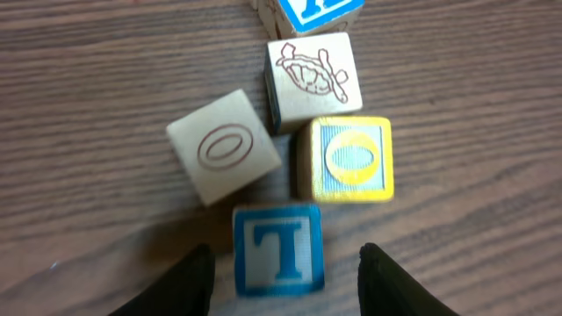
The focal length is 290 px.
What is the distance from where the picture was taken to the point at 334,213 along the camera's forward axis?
128mm

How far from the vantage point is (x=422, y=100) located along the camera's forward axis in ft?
0.448

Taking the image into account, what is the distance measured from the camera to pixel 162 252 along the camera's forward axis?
4.70 inches

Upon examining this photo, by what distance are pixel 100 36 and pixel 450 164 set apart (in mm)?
170

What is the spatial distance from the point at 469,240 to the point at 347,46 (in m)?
0.107

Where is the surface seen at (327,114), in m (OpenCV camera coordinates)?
(0.016, -0.015, 0.100)

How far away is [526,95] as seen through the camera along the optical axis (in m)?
0.142

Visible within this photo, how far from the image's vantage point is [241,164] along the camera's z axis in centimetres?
9.5

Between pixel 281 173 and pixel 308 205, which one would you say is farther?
pixel 281 173

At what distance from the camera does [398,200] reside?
0.131 m

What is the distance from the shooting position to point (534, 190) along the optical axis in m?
0.139

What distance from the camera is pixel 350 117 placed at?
101 millimetres

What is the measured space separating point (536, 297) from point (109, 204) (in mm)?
200

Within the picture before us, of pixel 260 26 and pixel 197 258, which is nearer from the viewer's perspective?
pixel 197 258

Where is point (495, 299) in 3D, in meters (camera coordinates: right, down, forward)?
(0.100, 0.066, 0.132)

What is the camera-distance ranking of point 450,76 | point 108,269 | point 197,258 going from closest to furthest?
1. point 197,258
2. point 108,269
3. point 450,76

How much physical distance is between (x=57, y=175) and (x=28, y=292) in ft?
0.157
